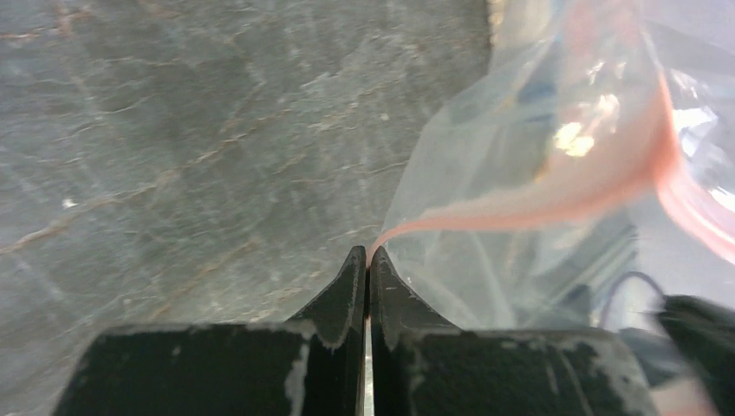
(1) How distant is the spot at pixel (35, 339) from the spot at pixel (36, 127)?
A: 223 millimeters B: 80 millimeters C: 372 millimeters D: 133 millimeters
Solution: B
(2) Estimate the distance between the camera and the spot at pixel (80, 222).
A: 224 millimeters B: 147 millimeters C: 96 millimeters
Solution: B
(3) How much distance lies between the spot at pixel (325, 196) and the spot at pixel (302, 278), point to point?
A: 78 millimeters B: 195 millimeters C: 49 millimeters D: 123 millimeters
Solution: C
(4) Along the viewing direction, how far away is the spot at pixel (468, 115)?
A: 303 millimeters B: 477 millimeters C: 749 millimeters
Solution: A
